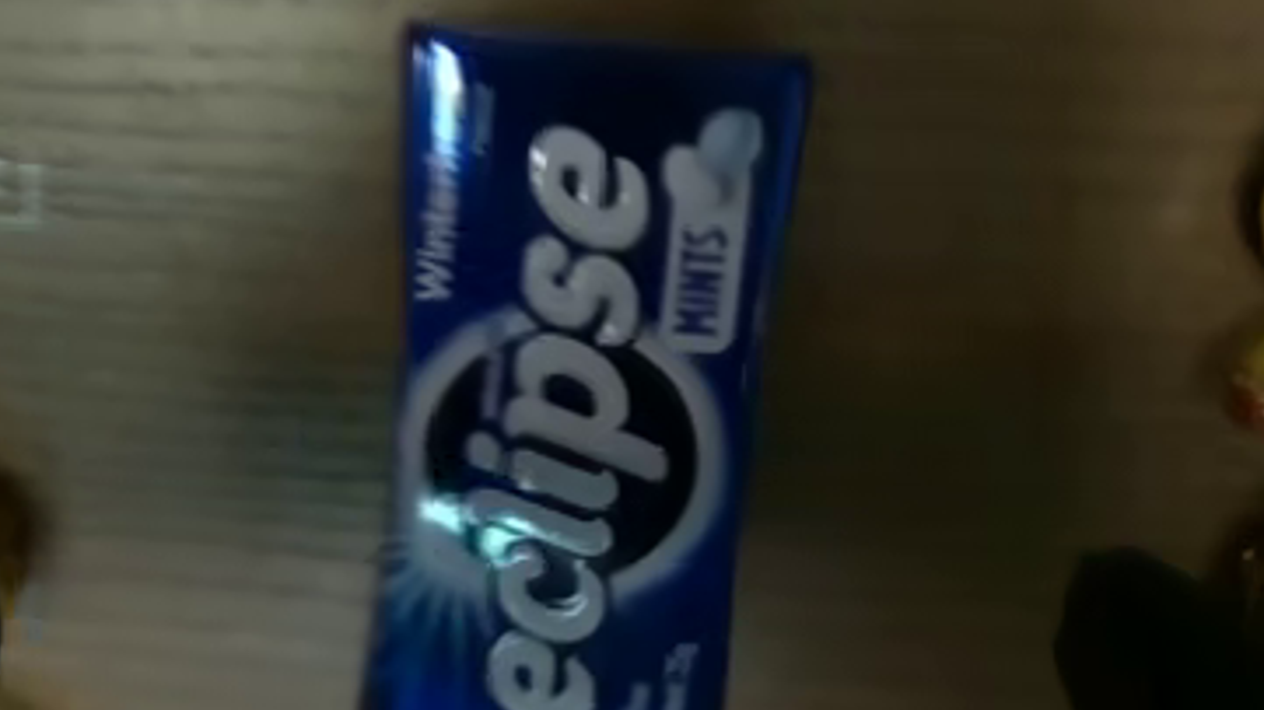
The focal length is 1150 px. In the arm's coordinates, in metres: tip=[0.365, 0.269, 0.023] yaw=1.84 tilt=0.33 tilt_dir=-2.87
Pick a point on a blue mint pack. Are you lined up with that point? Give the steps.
Blue mint pack: pixel (582, 445)
Spot straight below the gripper: (544, 506)
Gap right in the image ≈ 0.004 m
Gap up in the image ≈ 0.005 m
Image right, in the arm's axes = (cos(yaw), sin(yaw)) = (cos(1.84), sin(1.84)) = (-0.266, 0.964)
Image up, in the arm's axes = (-sin(yaw), cos(yaw)) = (-0.964, -0.266)
Move = gap right * image right + gap up * image up = 0.004 * (-0.266, 0.964) + 0.005 * (-0.964, -0.266) = (-0.006, 0.003) m
Target = tip + move = (0.365, 0.269) + (-0.006, 0.003) = (0.359, 0.272) m
Distance to move = sqrt((-0.006)^2 + 0.003^2) = 0.007 m
Lined up (within 0.02 m)? 0.007 < 0.02, so yes
